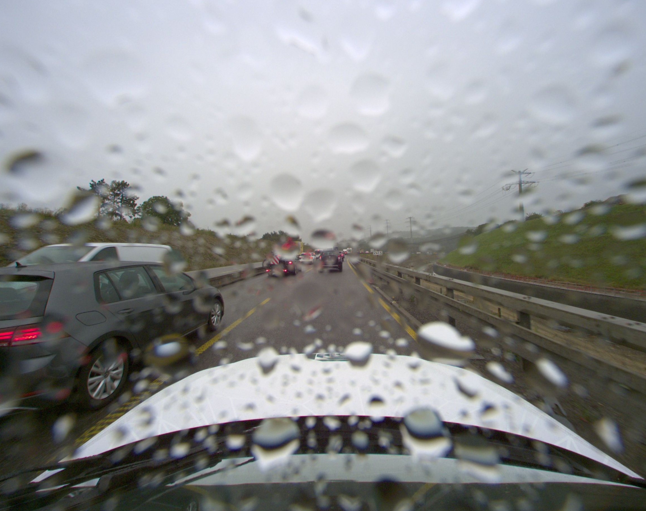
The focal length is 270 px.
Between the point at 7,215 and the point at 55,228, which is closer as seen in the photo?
the point at 7,215

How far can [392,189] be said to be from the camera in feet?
50.5

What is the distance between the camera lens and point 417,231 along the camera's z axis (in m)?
15.5

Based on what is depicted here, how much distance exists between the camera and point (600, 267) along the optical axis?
5192 cm

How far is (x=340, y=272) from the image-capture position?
19.1 metres

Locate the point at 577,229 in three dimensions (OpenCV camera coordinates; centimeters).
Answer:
(7411, -753, 7817)

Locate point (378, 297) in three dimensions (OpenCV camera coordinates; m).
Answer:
(1.73, 1.30, 8.52)

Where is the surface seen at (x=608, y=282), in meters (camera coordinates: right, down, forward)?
(49.57, 4.57, 46.69)

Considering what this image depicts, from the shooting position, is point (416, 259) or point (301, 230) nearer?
point (416, 259)

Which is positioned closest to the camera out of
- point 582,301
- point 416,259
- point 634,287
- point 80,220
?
point 416,259

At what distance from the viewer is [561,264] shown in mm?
62651

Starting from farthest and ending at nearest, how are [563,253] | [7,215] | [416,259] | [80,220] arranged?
[563,253] > [80,220] > [7,215] > [416,259]

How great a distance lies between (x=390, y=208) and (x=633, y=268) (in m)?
57.4

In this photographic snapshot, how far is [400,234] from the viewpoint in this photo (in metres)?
15.7

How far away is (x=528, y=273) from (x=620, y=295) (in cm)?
3002

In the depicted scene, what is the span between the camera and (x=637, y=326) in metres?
38.1

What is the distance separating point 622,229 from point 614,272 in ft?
78.6

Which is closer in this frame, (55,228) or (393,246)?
(393,246)

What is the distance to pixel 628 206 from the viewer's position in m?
69.2

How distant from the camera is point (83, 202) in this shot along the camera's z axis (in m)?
52.3

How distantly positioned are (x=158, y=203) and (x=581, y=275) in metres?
102

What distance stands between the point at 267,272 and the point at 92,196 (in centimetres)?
5685

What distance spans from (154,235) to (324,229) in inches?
1172
